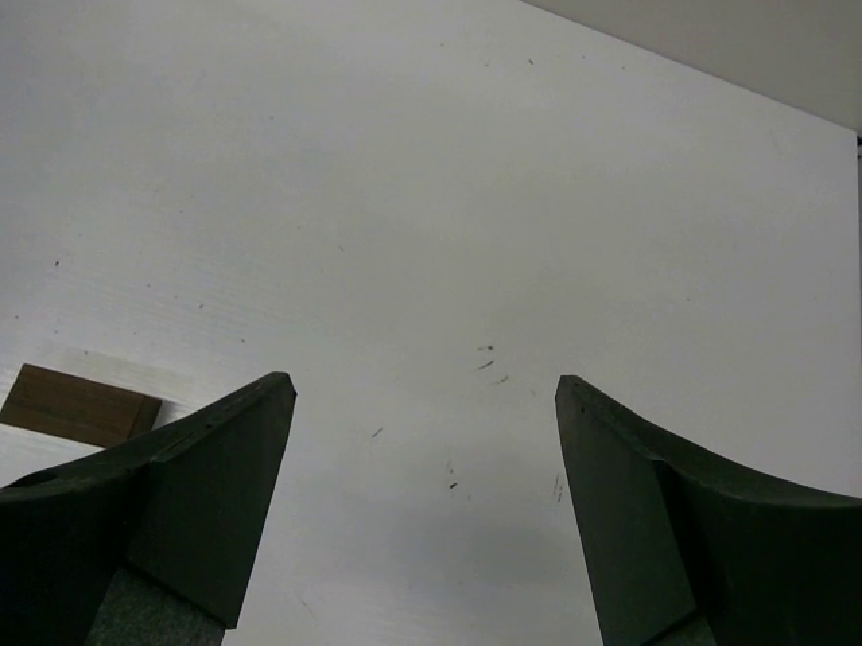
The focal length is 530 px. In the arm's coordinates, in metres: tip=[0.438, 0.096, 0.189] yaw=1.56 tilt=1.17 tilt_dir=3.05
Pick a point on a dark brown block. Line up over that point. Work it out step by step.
Dark brown block: at (49, 403)
Where the gripper would land: (376, 434)
Error right in the image ≈ -0.161 m
Error up in the image ≈ 0.008 m
Image right, in the arm's axes = (cos(yaw), sin(yaw)) = (cos(1.56), sin(1.56)) = (0.011, 1.000)
Image up, in the arm's axes = (-sin(yaw), cos(yaw)) = (-1.000, 0.011)
Move = error right · image right + error up · image up = -0.161 · (0.011, 1.000) + 0.008 · (-1.000, 0.011) = (-0.010, -0.161) m
Goal = tip + move = (0.438, 0.096) + (-0.010, -0.161) = (0.428, -0.065) m
Distance to move = √((-0.010)² + (-0.161)²) = 0.161 m
Lined up before moving (within 0.02 m)? 0.161 ≥ 0.02, so no
